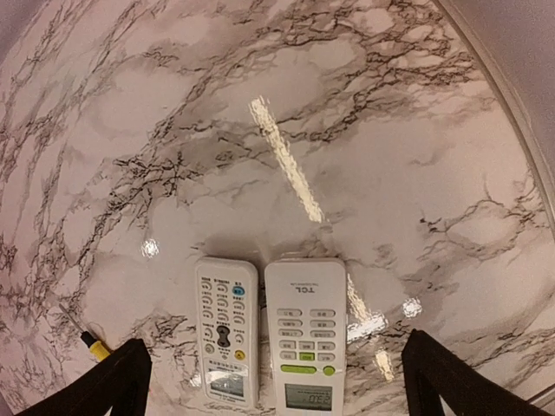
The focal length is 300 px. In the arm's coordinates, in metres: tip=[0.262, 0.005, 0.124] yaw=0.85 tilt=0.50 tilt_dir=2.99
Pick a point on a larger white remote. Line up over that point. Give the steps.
Larger white remote: pixel (305, 289)
Going straight down, the gripper lands at: (317, 277)
Offset right in the image ≈ -0.008 m
Offset up in the image ≈ -0.009 m
Image right, in the arm's axes = (cos(yaw), sin(yaw)) = (cos(0.85), sin(0.85)) = (0.660, 0.751)
Image up, in the arm's axes = (-sin(yaw), cos(yaw)) = (-0.751, 0.660)
Move = offset right × image right + offset up × image up = -0.008 × (0.660, 0.751) + (-0.009) × (-0.751, 0.660) = (0.001, -0.012) m
Target = tip + move = (0.262, 0.005) + (0.001, -0.012) = (0.263, -0.007) m
Length of the move = √(0.001² + (-0.012)²) = 0.012 m
Lined up to begin with (within 0.02 m)? 0.012 < 0.02, so yes
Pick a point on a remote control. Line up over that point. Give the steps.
Remote control: pixel (226, 282)
Going straight down, the gripper lands at: (317, 277)
Offset right in the image ≈ -0.061 m
Offset up in the image ≈ -0.006 m
Image right, in the arm's axes = (cos(yaw), sin(yaw)) = (cos(0.85), sin(0.85)) = (0.660, 0.751)
Image up, in the arm's axes = (-sin(yaw), cos(yaw)) = (-0.751, 0.660)
Move = offset right × image right + offset up × image up = -0.061 × (0.660, 0.751) + (-0.006) × (-0.751, 0.660) = (-0.036, -0.050) m
Target = tip + move = (0.262, 0.005) + (-0.036, -0.050) = (0.226, -0.045) m
Length of the move = √((-0.036)² + (-0.050)²) = 0.062 m
Lined up to begin with (within 0.02 m)? 0.062 ≥ 0.02, so no
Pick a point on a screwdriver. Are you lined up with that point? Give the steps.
Screwdriver: pixel (95, 346)
Going straight down, the gripper lands at: (317, 277)
Offset right in the image ≈ -0.233 m
Offset up in the image ≈ -0.109 m
Image right, in the arm's axes = (cos(yaw), sin(yaw)) = (cos(0.85), sin(0.85)) = (0.660, 0.751)
Image up, in the arm's axes = (-sin(yaw), cos(yaw)) = (-0.751, 0.660)
Move = offset right × image right + offset up × image up = -0.233 × (0.660, 0.751) + (-0.109) × (-0.751, 0.660) = (-0.072, -0.247) m
Target = tip + move = (0.262, 0.005) + (-0.072, -0.247) = (0.190, -0.242) m
Length of the move = √((-0.072)² + (-0.247)²) = 0.257 m
Lined up (within 0.02 m)? 0.257 ≥ 0.02, so no
